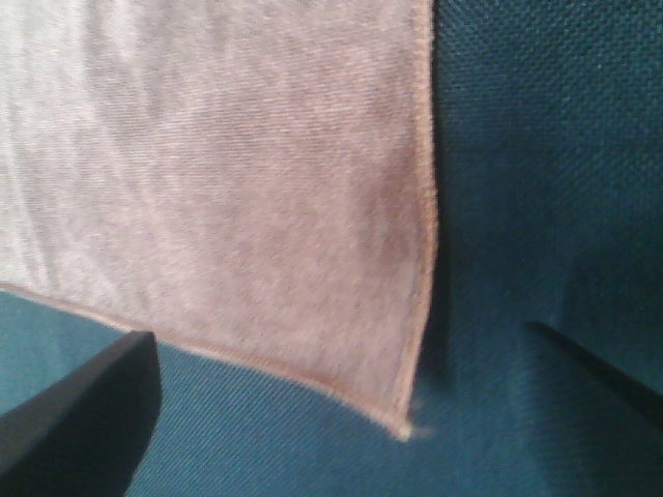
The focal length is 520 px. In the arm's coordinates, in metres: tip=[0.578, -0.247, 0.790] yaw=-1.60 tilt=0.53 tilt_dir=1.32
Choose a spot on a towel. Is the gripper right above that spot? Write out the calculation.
Towel: at (229, 176)
Where the gripper would land: (405, 298)
Gap right in the image ≈ -0.075 m
Gap up in the image ≈ 0.031 m
Image right, in the arm's axes = (cos(yaw), sin(yaw)) = (cos(-1.60), sin(-1.60)) = (-0.029, -1.000)
Image up, in the arm's axes = (-sin(yaw), cos(yaw)) = (1.000, -0.029)
Move = gap right · image right + gap up · image up = -0.075 · (-0.029, -1.000) + 0.031 · (1.000, -0.029) = (0.033, 0.074) m
Goal = tip + move = (0.578, -0.247) + (0.033, 0.074) = (0.611, -0.173) m
Length of the move = √(0.033² + 0.074²) = 0.081 m
Lined up (within 0.02 m)? 0.081 ≥ 0.02, so no
